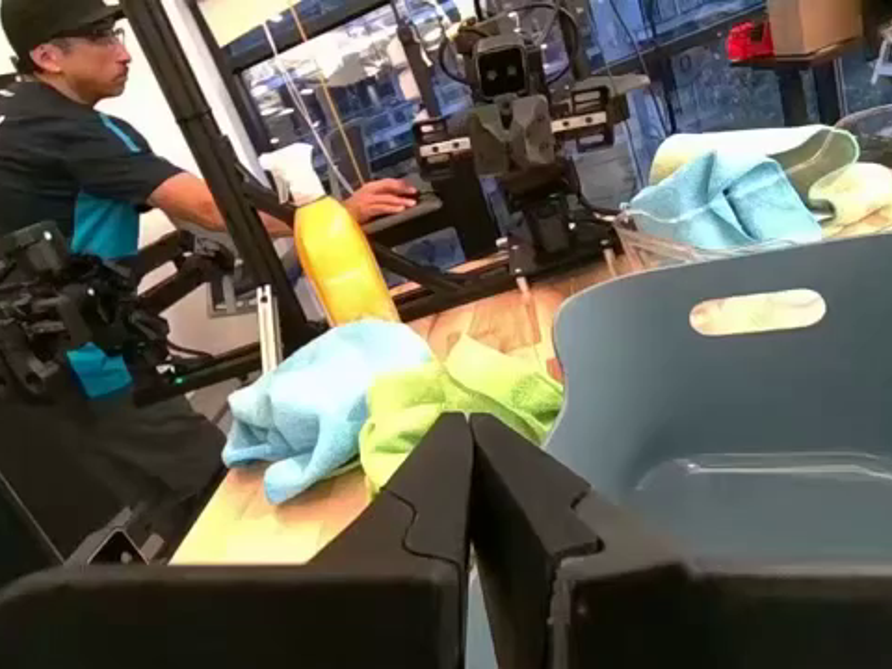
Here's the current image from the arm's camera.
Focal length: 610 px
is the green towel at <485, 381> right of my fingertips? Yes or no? yes
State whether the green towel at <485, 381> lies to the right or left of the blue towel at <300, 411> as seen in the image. right
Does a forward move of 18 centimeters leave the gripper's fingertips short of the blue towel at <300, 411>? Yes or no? yes
